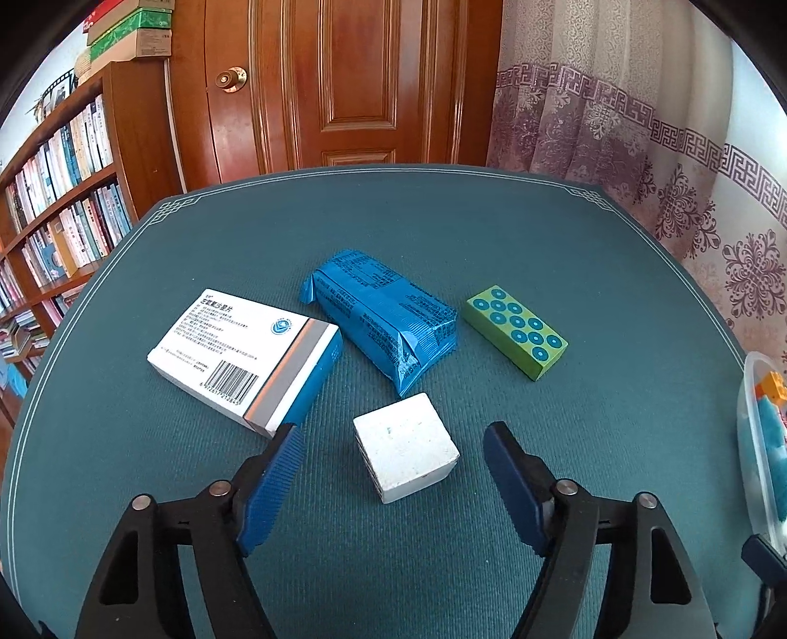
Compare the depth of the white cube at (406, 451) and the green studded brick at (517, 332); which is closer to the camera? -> the white cube
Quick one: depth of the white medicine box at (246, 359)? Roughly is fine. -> approx. 0.13 m
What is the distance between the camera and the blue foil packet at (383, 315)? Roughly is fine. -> approx. 0.15 m
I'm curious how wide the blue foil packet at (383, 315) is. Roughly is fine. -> approx. 0.05 m
